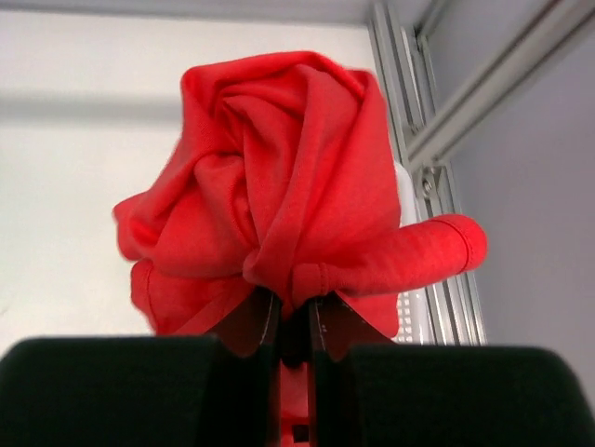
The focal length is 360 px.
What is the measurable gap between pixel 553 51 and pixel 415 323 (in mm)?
295

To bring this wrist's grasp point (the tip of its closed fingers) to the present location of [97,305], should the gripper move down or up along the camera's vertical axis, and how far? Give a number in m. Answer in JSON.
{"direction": "down", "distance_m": 0.082}

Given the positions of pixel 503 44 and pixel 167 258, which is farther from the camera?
pixel 503 44

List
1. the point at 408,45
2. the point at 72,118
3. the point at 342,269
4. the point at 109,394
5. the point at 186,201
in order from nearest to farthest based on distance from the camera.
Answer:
1. the point at 109,394
2. the point at 342,269
3. the point at 186,201
4. the point at 72,118
5. the point at 408,45

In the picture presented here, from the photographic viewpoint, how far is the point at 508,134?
0.492 m

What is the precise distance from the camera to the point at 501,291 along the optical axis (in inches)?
20.33

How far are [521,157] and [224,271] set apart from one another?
0.481 metres

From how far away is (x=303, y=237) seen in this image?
0.116 m

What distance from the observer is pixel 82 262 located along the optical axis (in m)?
0.476

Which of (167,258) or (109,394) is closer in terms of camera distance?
(109,394)

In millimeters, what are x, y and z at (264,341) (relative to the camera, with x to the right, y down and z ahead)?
(-7, 23, 73)

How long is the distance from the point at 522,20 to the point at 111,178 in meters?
0.517

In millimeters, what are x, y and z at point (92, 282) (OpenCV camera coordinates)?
(-269, 71, 470)

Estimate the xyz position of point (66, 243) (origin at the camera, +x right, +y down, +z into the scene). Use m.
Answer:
(-0.310, 0.020, 0.480)

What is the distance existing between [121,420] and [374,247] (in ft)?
0.333

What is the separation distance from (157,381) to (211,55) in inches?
25.73

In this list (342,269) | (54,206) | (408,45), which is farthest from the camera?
(408,45)

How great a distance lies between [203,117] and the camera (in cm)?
13.4

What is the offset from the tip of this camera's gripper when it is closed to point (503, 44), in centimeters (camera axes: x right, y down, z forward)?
(19.5, -19.2, 19.0)

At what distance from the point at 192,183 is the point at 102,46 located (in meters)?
0.583

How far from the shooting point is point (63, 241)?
48.0cm

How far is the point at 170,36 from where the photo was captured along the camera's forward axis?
1.962 ft

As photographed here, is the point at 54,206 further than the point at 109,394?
Yes

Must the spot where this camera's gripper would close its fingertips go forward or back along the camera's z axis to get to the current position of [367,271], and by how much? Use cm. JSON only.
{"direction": "back", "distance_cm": 3.1}

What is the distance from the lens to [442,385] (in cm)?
3.1

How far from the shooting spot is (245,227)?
0.123 metres

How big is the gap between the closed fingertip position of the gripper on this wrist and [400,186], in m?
0.342
